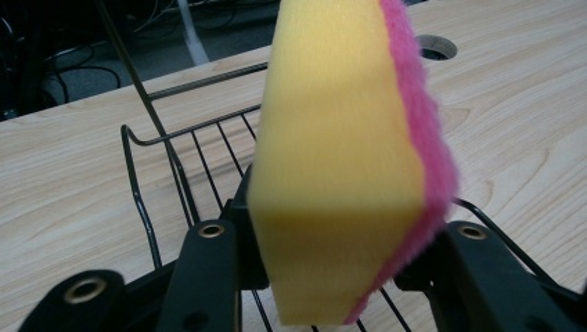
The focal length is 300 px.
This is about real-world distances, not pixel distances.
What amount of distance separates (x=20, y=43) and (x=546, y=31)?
5.522 feet

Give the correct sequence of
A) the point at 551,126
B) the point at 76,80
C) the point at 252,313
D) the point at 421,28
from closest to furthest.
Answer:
1. the point at 252,313
2. the point at 551,126
3. the point at 421,28
4. the point at 76,80

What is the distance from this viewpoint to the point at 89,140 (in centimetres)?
24.0

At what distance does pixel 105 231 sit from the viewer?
0.192 m

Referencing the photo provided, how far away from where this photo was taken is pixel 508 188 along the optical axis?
0.210 m

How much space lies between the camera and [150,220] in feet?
0.646

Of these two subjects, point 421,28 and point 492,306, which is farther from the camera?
point 421,28

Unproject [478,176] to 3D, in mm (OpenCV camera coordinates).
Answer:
(134, 7, 217)

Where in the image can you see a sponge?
[346,158]

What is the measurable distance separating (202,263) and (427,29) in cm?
37.0

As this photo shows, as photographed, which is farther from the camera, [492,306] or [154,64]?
[154,64]

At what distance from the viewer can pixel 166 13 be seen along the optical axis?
1.584 m

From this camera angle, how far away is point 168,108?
262mm

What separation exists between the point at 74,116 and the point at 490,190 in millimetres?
336

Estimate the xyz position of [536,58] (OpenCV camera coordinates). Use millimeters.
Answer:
(249, -110, 306)

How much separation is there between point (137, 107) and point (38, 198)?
0.102m

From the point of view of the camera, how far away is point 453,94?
0.891 feet

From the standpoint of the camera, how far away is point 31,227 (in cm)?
19.4
